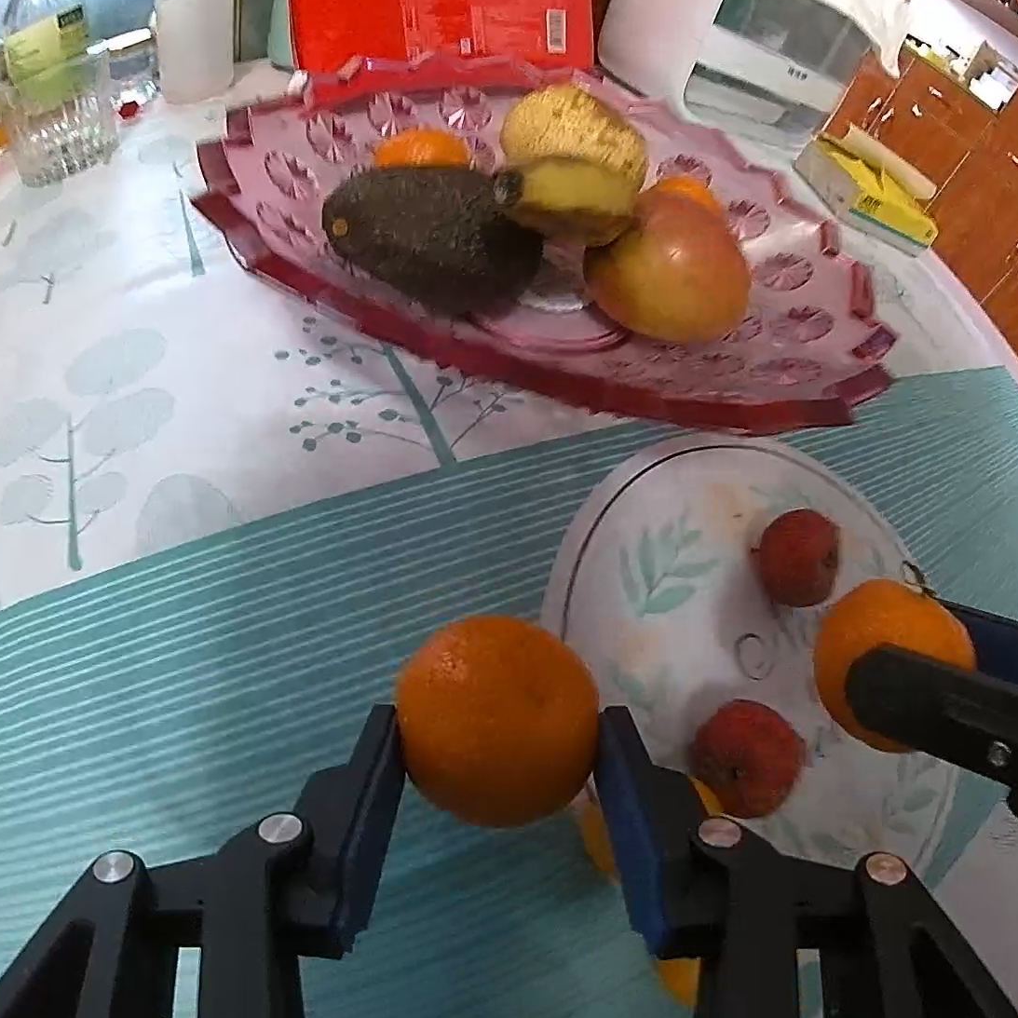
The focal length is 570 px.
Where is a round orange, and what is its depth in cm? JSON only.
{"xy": [496, 705], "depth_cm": 10.6}
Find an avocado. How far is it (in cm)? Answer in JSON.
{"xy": [429, 230], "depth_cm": 16.2}
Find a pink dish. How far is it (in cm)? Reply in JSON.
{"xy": [807, 348], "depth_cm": 18.4}
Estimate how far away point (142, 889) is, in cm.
6.2
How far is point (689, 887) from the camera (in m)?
0.069
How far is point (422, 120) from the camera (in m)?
0.222
